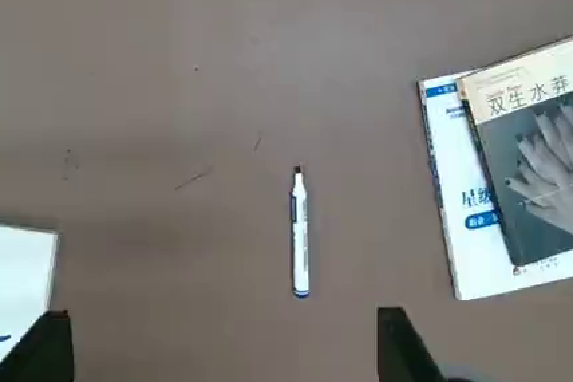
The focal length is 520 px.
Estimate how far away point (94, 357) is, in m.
0.544
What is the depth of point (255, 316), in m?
0.549
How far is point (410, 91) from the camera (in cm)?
54.3
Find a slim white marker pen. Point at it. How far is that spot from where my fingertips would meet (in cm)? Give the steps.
Where the fingertips would meet: pixel (229, 311), depth ≈ 15.6 cm
Slim white marker pen: pixel (299, 191), depth ≈ 53.8 cm
Ahead = object depth - fingertip depth = 53.8 - 15.6 = 38.2 cm
Right of the fingertips ≈ 5.2 cm
Down from the fingertips ≈ 0.9 cm
Straight-line distance = sqrt(ahead^2 + right^2 + down^2) = sqrt(38.2^2 + 5.2^2 + 0.9^2) = 38.6 cm
